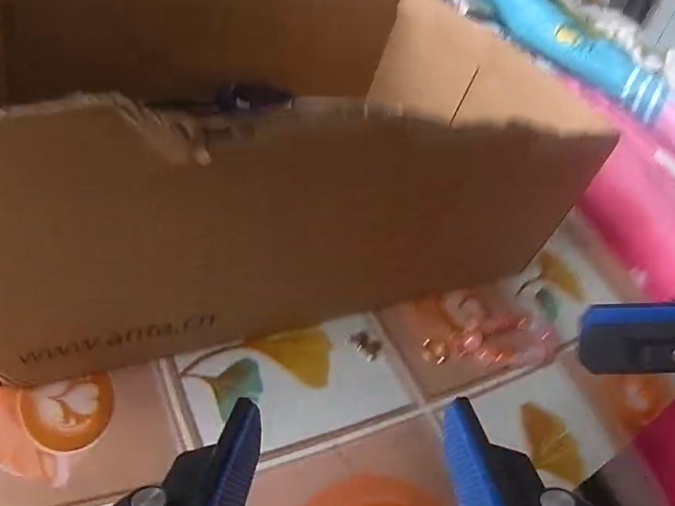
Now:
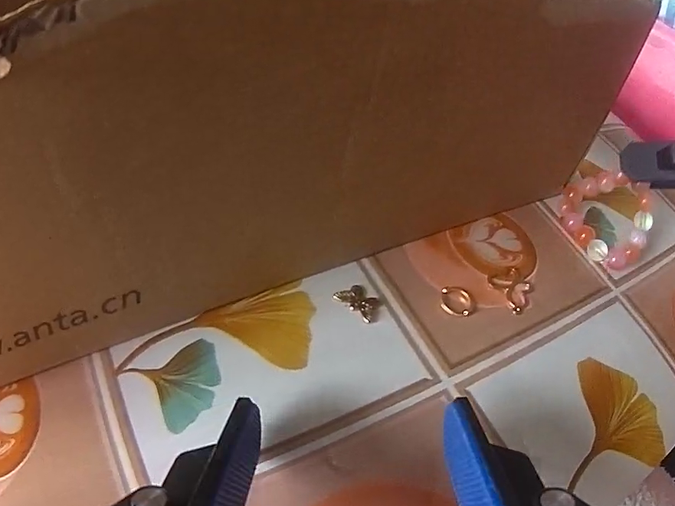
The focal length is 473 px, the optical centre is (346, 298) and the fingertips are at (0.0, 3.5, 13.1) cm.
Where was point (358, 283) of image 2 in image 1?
[364, 329]
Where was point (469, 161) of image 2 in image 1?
[458, 249]
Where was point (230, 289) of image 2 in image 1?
[272, 323]
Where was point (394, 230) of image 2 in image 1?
[396, 292]
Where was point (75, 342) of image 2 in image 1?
[154, 348]
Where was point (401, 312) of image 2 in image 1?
[394, 354]
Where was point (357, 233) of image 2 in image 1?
[370, 291]
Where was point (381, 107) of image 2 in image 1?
[409, 210]
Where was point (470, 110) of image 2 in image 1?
[466, 214]
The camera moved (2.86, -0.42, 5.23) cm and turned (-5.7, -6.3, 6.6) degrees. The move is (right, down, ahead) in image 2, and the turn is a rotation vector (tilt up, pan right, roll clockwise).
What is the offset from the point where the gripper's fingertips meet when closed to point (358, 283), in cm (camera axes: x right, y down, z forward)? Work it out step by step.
Same point in image 1: (364, 329)
Lens distortion: small
Without the rotation = (364, 329) rotated by (5.7, 6.3, -6.6) degrees = (417, 277)
Shift in x = 417 - 358 = 59 px
Pixels from centre = 417 - 346 = 71 px
Depth = (focal length * move right - pixels from centre * move ahead) / shift = (473 * 2.86 - 71 * 5.23) / 59 = (1352.78 - 371.33) / 59 = 981.45 / 59 = 16.6 cm
Right of the camera = (x - centre x) * depth / focal length = (358 - 346) * 16.6 / 473 = 0.4 cm
Down from the camera = (y - centre y) * depth / focal length = (283 - 298) * 16.6 / 473 = -0.5 cm
From the fingertips = (right, down, depth) - fingertips = (0.4, -0.5, 16.6) - (0.0, 3.5, 13.1) = (0.4, -4.0, 3.5) cm
Would closing now pinch that exact spot? no
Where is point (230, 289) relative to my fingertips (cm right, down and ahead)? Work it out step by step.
Same point in image 1: (272, 323)
Lens distortion: small
Without the rotation = (272, 323) rotated by (5.7, 6.3, -6.6) degrees = (325, 281)
Shift in x = 325 - 230 = 95 px
Pixels from centre = 325 - 346 = -21 px
Depth = (focal length * move right - pixels from centre * move ahead) / shift = (473 * 2.86 - (-21) * 5.23) / 95 = (1352.78 - (-109.83)) / 95 = 1462.61 / 95 = 15.4 cm
Right of the camera = (x - centre x) * depth / focal length = (230 - 346) * 15.4 / 473 = -3.8 cm
Down from the camera = (y - centre y) * depth / focal length = (289 - 298) * 15.4 / 473 = -0.3 cm
From the fingertips = (right, down, depth) - fingertips = (-3.8, -0.3, 15.4) - (0.0, 3.5, 13.1) = (-3.8, -3.8, 2.3) cm
Would closing now pinch that exact spot? no
